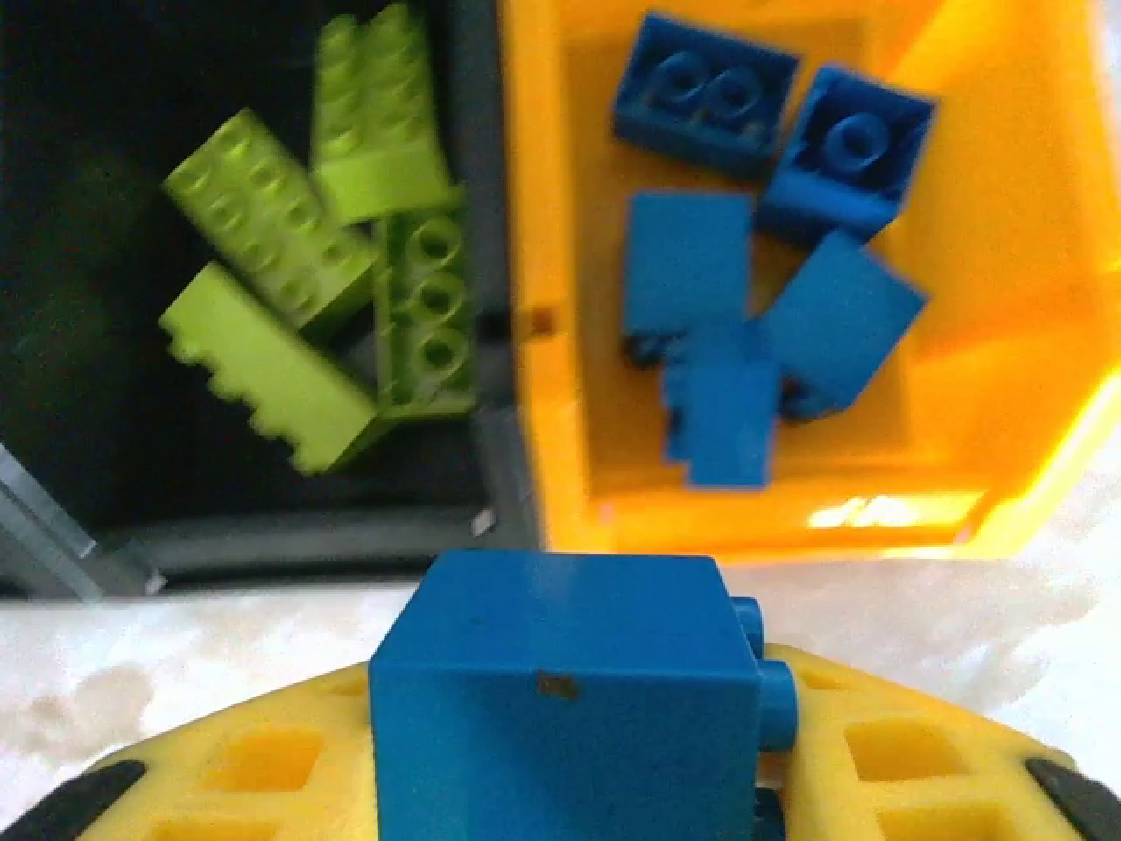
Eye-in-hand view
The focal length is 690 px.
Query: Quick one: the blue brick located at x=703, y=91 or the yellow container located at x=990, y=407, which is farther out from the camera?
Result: the blue brick
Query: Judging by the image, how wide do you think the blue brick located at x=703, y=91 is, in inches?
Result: approx. 1.8 in
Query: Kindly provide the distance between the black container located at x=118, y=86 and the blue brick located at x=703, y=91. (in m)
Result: approx. 0.164 m
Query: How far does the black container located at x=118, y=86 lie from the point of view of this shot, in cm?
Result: approx. 18.8 cm
